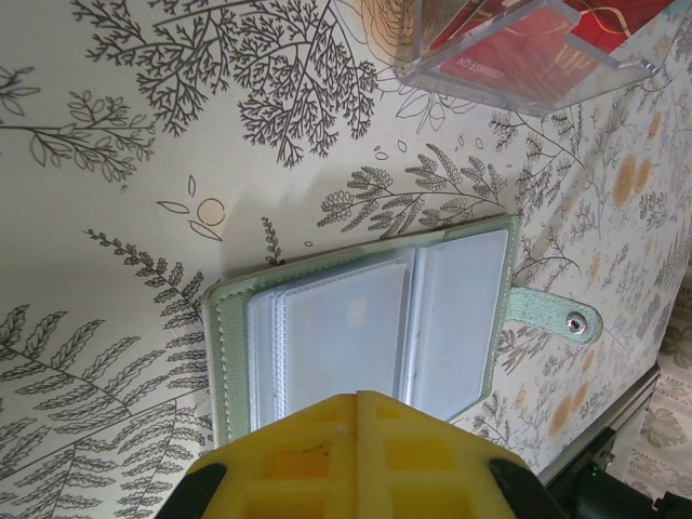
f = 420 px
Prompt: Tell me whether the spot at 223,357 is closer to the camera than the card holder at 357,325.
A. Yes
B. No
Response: A.

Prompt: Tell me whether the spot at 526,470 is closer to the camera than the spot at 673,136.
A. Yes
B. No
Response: A.

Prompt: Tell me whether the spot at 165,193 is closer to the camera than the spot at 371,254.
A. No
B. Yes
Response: B.

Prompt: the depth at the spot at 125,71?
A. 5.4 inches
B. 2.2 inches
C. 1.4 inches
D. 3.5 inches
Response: D.

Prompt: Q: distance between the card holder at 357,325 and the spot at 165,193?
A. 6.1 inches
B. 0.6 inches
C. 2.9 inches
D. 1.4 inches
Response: C.

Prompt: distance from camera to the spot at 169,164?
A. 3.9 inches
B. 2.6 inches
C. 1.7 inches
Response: A.

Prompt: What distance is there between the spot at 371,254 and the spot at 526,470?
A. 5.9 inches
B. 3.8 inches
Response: B.

